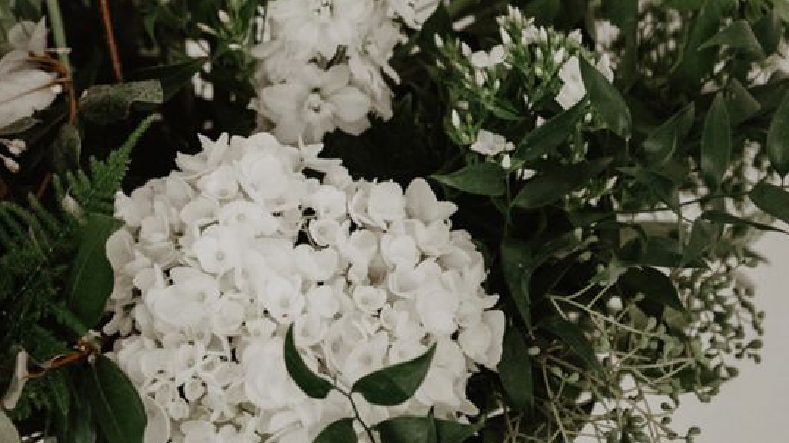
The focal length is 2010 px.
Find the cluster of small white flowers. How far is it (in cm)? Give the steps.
Position in the image: (270, 283)
Edges: (115, 348), (481, 266)
Span in pixels = √((481 - 115)² + (348 - 266)²) = 375 px
True span ≈ 14.3 cm
Depth = focal length × true span / span in pixels = 2010 × 14.3 / 375 = 76.6 cm
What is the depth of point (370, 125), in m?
0.868
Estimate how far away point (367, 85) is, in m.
0.847
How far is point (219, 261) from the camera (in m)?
0.761
